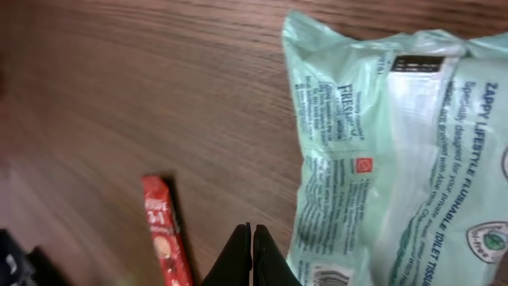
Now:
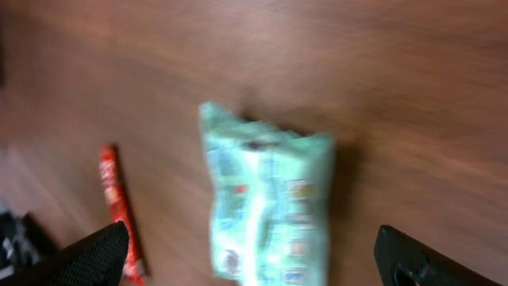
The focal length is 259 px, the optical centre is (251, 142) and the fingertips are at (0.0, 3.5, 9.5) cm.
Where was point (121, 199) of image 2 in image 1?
[180, 253]
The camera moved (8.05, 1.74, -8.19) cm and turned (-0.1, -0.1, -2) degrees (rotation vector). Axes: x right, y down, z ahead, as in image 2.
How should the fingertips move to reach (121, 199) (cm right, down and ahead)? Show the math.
Match in image 1: (180, 253)
Lens distortion: small
Corrected for the turn = (180, 253) rotated by (0.1, 0.1, 2) degrees = (177, 250)
Parallax in x = 177 − 121 = 56 px
Pixels from centre = 177 − 251 = -74 px
Depth = (focal length × move right − pixels from centre × move ahead) / parallax = (259 × 8.05 − (-74) × (-8.19)) / 56 = (2084.95 − 606.06) / 56 = 1478.89 / 56 = 26.4 cm
Right of the camera ≈ -13.4 cm
Down from the camera ≈ 5.8 cm
From the fingertips = (right, down, depth) − fingertips = (-13.4, 5.8, 26.4) − (0.0, 3.5, 9.5) = (-13.4, 2.3, 16.9) cm
If I closed now, would that point be between the fingertips? no
